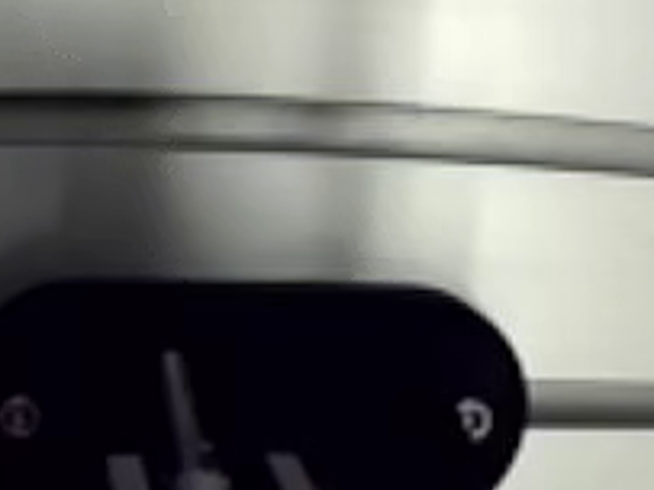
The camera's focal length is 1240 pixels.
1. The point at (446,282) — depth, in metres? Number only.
0.23
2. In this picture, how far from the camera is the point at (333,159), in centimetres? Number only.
22
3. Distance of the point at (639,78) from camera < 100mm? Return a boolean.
false
